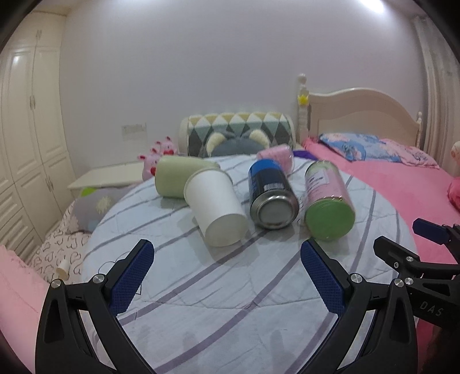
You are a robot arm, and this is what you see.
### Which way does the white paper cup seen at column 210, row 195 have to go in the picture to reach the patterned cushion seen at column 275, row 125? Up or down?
up

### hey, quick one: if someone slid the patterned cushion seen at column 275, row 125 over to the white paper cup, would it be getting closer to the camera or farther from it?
closer

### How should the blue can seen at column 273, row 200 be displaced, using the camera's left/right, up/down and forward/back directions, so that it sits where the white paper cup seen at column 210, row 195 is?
left by 75 millimeters; up by 6 millimeters; forward by 0 millimeters

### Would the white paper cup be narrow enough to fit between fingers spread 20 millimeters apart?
nope

